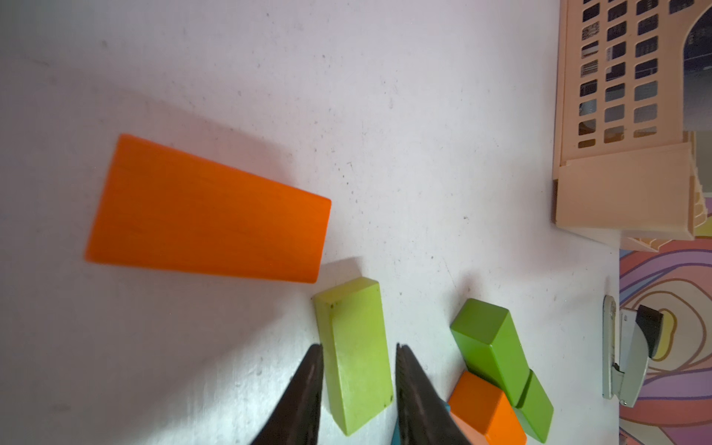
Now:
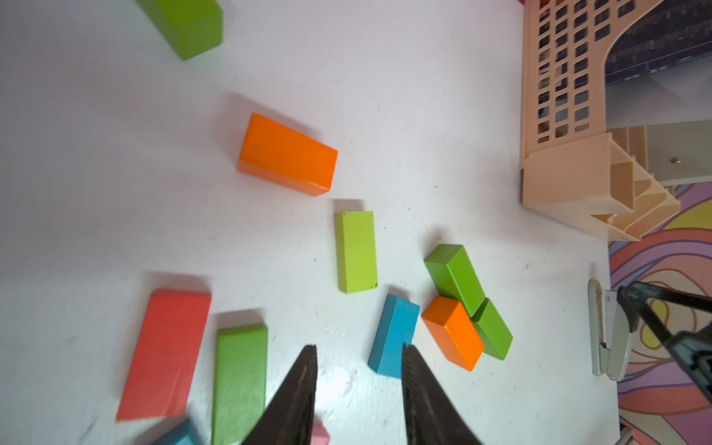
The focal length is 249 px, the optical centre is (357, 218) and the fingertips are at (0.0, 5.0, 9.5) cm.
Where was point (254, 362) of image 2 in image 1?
out of view
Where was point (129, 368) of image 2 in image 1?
out of view
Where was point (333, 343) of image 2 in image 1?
out of view
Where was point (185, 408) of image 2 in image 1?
out of view
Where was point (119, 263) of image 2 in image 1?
out of view
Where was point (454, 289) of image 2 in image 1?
[496, 373]
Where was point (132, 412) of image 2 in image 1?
out of view
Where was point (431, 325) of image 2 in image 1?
[465, 427]
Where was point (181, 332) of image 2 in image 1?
out of view
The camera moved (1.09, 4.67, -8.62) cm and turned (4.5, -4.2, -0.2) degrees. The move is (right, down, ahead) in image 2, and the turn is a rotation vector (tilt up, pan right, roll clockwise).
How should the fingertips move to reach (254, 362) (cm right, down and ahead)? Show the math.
In image 1: out of view, so can't triangulate
Estimated depth ≈ 15.9 cm
Right of the camera ≈ -6.6 cm
Down from the camera ≈ 8.6 cm
From the fingertips = (right, down, depth) - fingertips = (-6.6, 8.6, 15.9) - (0.0, 5.0, 9.5) = (-6.6, 3.6, 6.4) cm
Is that point where the fingertips would close? no
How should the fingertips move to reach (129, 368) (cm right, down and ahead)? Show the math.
In image 1: out of view, so can't triangulate
Estimated depth ≈ 12.9 cm
Right of the camera ≈ -11.8 cm
Down from the camera ≈ 7.3 cm
From the fingertips = (right, down, depth) - fingertips = (-11.8, 7.3, 12.9) - (0.0, 5.0, 9.5) = (-11.8, 2.3, 3.4) cm
Is that point where the fingertips would close? no
